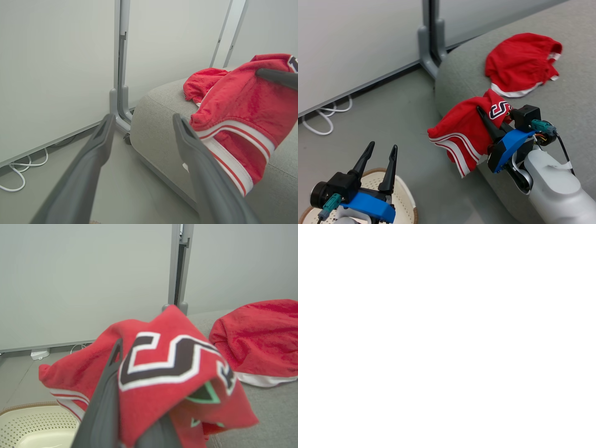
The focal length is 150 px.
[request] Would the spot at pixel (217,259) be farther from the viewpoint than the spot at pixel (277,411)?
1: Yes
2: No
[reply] 1
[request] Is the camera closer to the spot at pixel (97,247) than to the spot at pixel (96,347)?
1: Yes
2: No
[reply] 2
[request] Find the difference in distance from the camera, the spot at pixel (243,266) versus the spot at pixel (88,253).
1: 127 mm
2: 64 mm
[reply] 1
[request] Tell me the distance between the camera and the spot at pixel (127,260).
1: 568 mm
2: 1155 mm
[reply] 1
